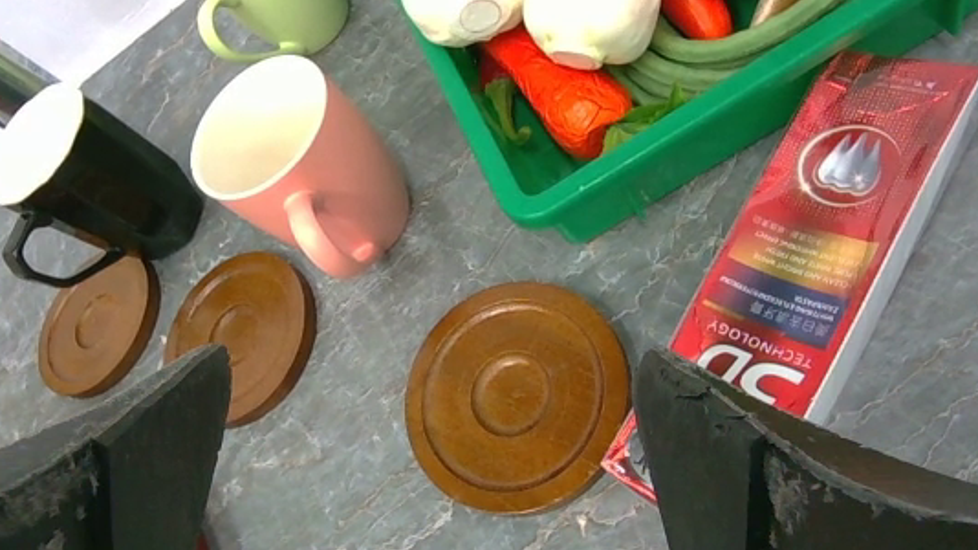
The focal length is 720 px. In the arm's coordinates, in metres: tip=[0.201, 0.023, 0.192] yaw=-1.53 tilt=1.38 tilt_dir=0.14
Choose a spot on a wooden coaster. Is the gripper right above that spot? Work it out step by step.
Wooden coaster: at (517, 396)
Where the gripper would land: (618, 484)
Error right in the picture ≈ -0.049 m
Error up in the picture ≈ 0.050 m
Picture right, in the arm's axes = (cos(yaw), sin(yaw)) = (cos(-1.53), sin(-1.53)) = (0.041, -0.999)
Picture up, in the arm's axes = (-sin(yaw), cos(yaw)) = (0.999, 0.041)
Move = error right × picture right + error up × picture up = -0.049 × (0.041, -0.999) + 0.050 × (0.999, 0.041) = (0.048, 0.051) m
Goal = tip + move = (0.201, 0.023) + (0.048, 0.051) = (0.249, 0.074) m
Length of the move = √(0.048² + 0.051²) = 0.070 m
Lined up (within 0.02 m)? 0.070 ≥ 0.02, so no
